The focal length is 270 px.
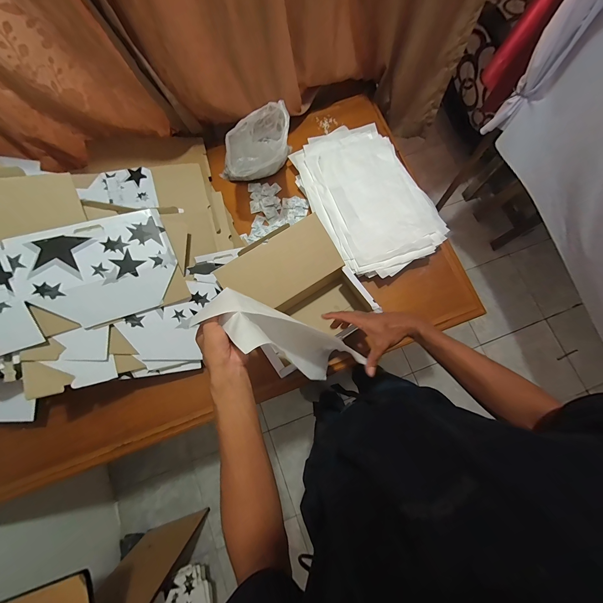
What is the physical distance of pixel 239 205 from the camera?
2.648ft

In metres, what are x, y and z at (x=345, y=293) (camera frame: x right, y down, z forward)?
(0.118, -0.023, 0.743)

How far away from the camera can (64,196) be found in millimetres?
564

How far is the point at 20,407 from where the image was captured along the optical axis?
0.623m

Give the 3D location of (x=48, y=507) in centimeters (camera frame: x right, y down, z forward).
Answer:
(-97.3, 79.2, 105.1)

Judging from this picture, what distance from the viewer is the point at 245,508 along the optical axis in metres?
0.346

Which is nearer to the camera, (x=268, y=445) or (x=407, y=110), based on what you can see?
(x=407, y=110)

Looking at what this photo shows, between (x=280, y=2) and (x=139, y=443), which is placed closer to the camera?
(x=280, y=2)

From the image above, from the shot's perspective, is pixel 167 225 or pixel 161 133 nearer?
pixel 167 225

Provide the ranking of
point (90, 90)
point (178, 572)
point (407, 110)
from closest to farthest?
point (90, 90)
point (407, 110)
point (178, 572)

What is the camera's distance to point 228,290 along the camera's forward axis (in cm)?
44.8

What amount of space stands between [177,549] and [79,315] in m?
0.965

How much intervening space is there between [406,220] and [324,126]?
40.5 centimetres

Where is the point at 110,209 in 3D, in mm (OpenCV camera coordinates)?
(-420, -202, 601)

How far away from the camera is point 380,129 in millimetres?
847

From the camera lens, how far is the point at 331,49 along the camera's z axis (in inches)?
27.88

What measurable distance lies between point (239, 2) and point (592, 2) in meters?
0.700

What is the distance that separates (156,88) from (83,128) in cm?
24.8

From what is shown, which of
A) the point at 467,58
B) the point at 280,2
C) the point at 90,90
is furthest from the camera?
the point at 467,58

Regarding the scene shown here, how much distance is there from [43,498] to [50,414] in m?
0.688

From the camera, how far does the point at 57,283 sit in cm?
52.7

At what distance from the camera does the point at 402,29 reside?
70.6cm

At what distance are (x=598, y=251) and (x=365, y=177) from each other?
645 millimetres
